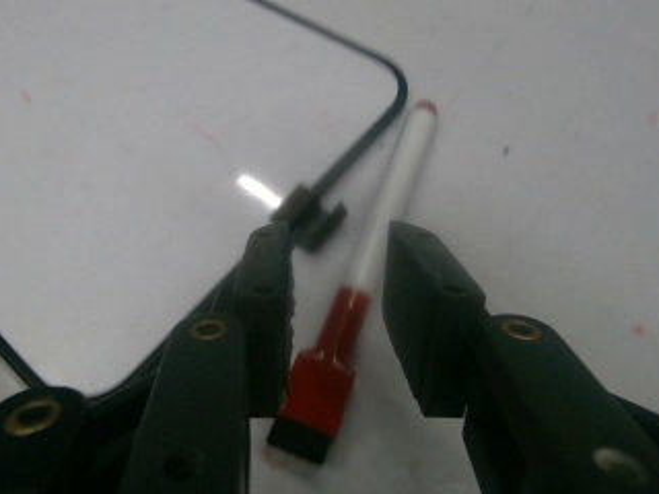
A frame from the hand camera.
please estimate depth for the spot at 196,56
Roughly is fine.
About 17 cm.
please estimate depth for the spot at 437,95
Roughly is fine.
About 17 cm.
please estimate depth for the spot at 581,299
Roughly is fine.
About 13 cm.
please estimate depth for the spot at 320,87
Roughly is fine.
About 17 cm.
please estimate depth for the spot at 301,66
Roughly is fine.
About 17 cm.
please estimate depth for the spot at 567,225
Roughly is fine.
About 14 cm.
